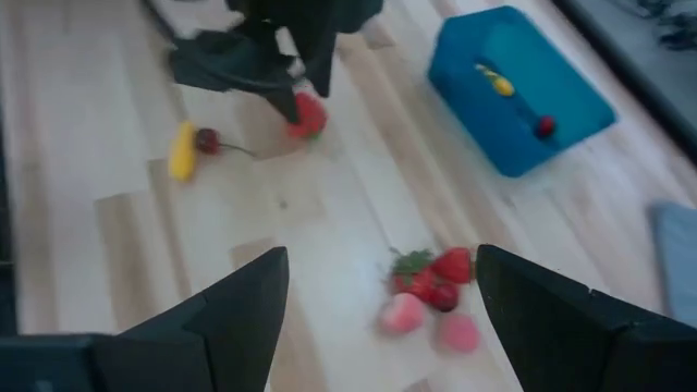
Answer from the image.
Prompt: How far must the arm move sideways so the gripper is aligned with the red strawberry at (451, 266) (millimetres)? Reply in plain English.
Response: It comes to 76mm to the right.

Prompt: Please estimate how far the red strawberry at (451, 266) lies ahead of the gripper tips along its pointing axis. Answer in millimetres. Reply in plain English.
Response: Something like 165mm.

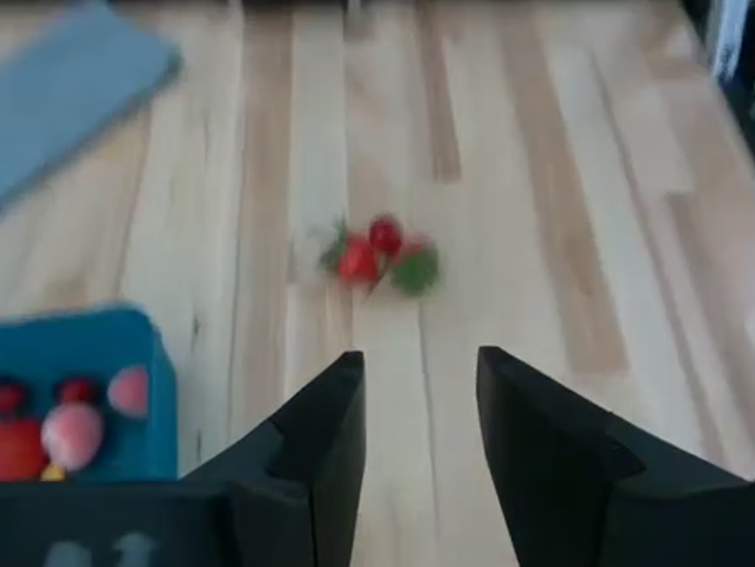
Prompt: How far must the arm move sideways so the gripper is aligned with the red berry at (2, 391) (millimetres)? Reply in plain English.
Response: It comes to 223mm to the left.

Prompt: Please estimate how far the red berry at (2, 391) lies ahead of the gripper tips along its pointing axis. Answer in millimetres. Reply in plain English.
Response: Something like 174mm.

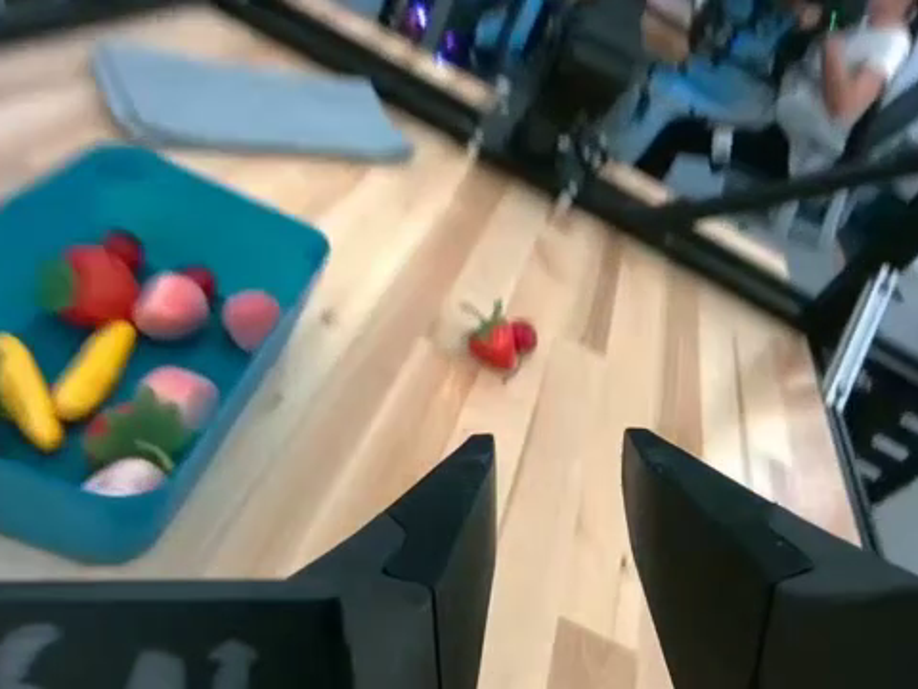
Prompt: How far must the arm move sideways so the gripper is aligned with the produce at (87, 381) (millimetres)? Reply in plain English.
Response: It comes to 197mm to the left.

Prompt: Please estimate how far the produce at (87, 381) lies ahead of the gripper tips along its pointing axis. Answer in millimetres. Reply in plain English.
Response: Something like 158mm.

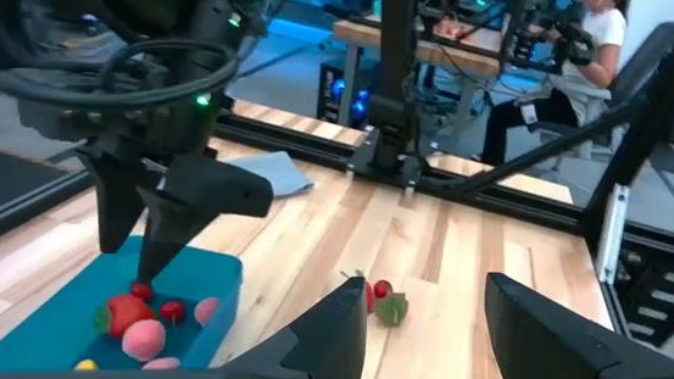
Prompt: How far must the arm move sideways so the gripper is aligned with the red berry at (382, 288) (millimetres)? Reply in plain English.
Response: It comes to 18mm to the left.

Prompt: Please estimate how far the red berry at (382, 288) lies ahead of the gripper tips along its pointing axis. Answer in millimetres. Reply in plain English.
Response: Something like 310mm.

